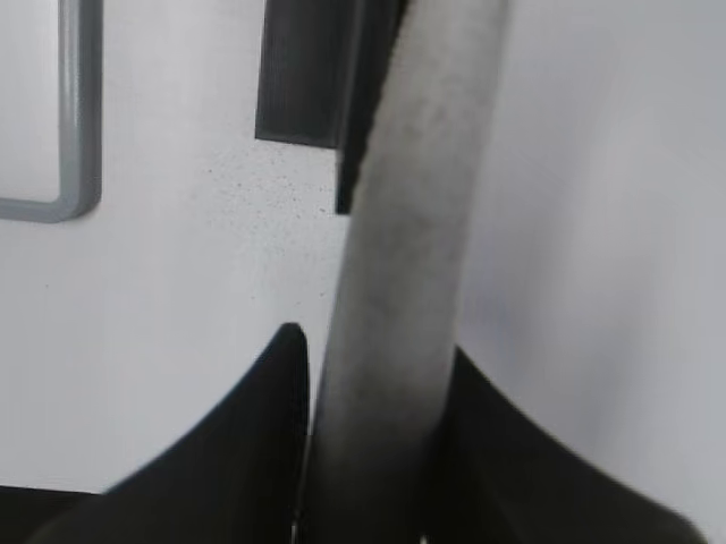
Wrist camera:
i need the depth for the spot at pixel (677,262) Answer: It's about 225 mm away.
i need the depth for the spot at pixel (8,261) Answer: It's about 212 mm away.
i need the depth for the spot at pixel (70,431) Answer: It's about 235 mm away.
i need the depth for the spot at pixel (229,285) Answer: It's about 220 mm away.
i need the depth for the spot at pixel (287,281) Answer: It's about 220 mm away.
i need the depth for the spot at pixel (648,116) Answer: It's about 207 mm away.
